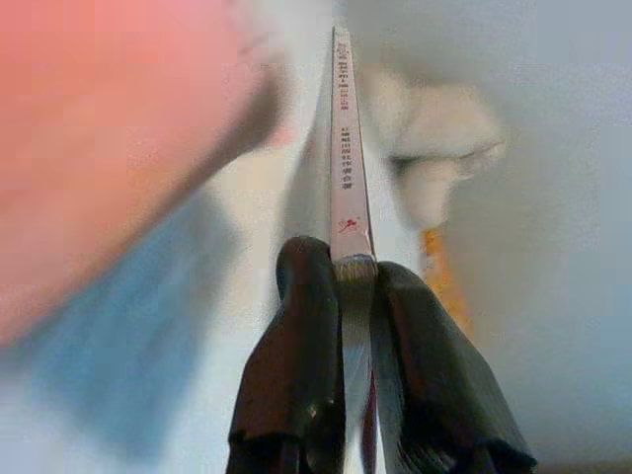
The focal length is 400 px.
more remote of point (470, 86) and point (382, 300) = Point (470, 86).
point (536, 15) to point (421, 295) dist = 38 inches.
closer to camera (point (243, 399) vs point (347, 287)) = Point (243, 399).
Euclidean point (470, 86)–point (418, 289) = 36 inches.
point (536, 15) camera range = 32 inches.
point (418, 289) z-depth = 3 inches.
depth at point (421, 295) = 3 inches.
